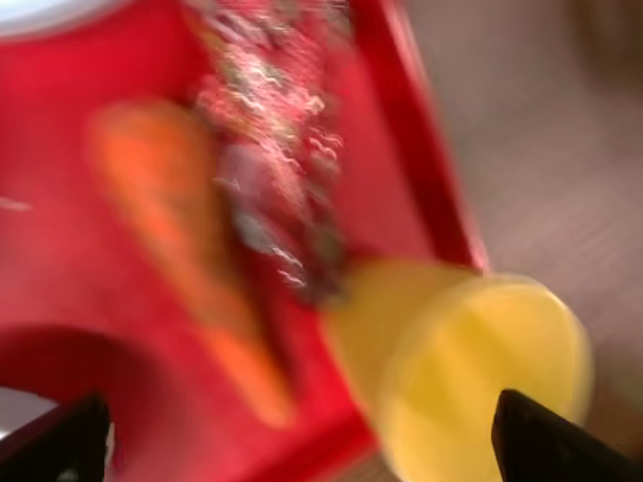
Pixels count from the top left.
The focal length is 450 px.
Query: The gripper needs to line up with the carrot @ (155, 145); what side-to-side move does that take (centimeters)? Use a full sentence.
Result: The arm's lateral step to align the jaws with the carrot @ (155, 145) is 4.7 cm to the left.
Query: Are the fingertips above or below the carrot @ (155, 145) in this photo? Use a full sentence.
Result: The fingertips appear below the carrot @ (155, 145) in the photo.
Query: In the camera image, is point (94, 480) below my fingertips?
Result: Yes.
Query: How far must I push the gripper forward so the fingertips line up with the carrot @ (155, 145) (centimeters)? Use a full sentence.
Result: Looking down the gripper's axis, the fingertips are behind the carrot @ (155, 145) by 7.3 cm.
